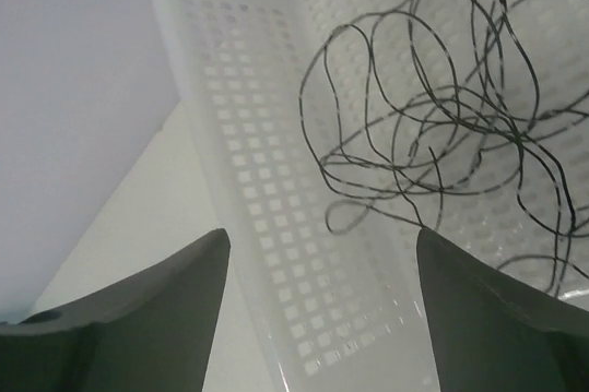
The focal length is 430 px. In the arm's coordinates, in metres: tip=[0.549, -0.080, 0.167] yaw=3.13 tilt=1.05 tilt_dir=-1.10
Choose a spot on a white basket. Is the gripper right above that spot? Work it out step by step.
White basket: at (336, 301)
Going straight down, the gripper lands at: (473, 219)
Gap right in the picture ≈ -0.059 m
Gap up in the picture ≈ -0.049 m
Picture right, in the arm's axes = (cos(yaw), sin(yaw)) = (cos(3.13), sin(3.13)) = (-1.000, 0.012)
Picture up, in the arm's axes = (-sin(yaw), cos(yaw)) = (-0.012, -1.000)
Move = gap right × picture right + gap up × picture up = -0.059 × (-1.000, 0.012) + (-0.049) × (-0.012, -1.000) = (0.060, 0.048) m
Goal = tip + move = (0.549, -0.080) + (0.060, 0.048) = (0.609, -0.032) m
Length of the move = √(0.060² + 0.048²) = 0.077 m
Lined up (within 0.02 m)? 0.077 ≥ 0.02, so no
